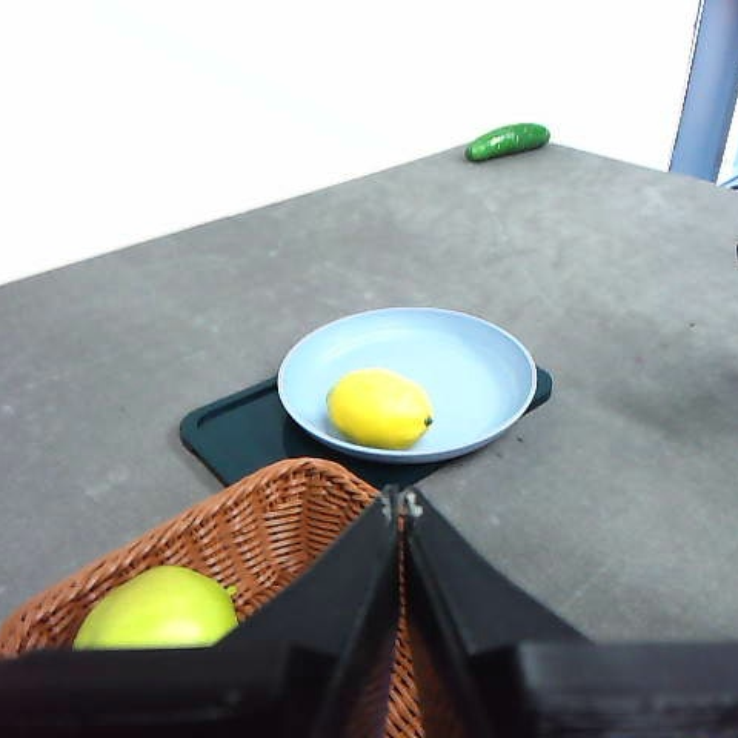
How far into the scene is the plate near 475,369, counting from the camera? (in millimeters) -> 596 millimeters
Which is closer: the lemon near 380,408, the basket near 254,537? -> the basket
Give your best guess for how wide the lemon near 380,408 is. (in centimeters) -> 7.4 centimeters
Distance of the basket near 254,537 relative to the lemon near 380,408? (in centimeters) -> 12.3 centimeters
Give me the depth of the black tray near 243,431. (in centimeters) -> 53.1 centimeters
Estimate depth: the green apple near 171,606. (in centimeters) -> 30.6 centimeters
